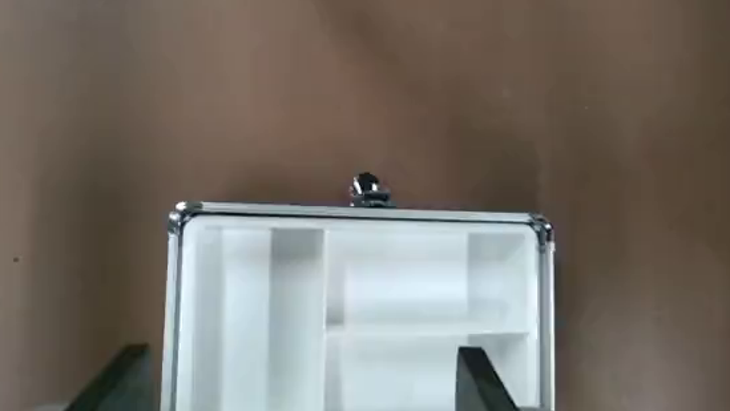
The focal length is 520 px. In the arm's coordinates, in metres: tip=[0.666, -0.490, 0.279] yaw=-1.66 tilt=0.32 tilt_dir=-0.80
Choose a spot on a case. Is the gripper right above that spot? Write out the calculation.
Case: pixel (319, 319)
Spot straight below the gripper: (265, 294)
Offset right in the image ≈ 0.036 m
Offset up in the image ≈ -0.016 m
Image right, in the arm's axes = (cos(yaw), sin(yaw)) = (cos(-1.66), sin(-1.66)) = (-0.089, -0.996)
Image up, in the arm's axes = (-sin(yaw), cos(yaw)) = (0.996, -0.089)
Move = offset right × image right + offset up × image up = 0.036 × (-0.089, -0.996) + (-0.016) × (0.996, -0.089) = (-0.019, -0.034) m
New position = tip + move = (0.666, -0.490) + (-0.019, -0.034) = (0.647, -0.524) m
Length of the move = √((-0.019)² + (-0.034)²) = 0.039 m
Lined up (within 0.02 m)? 0.039 ≥ 0.02, so no
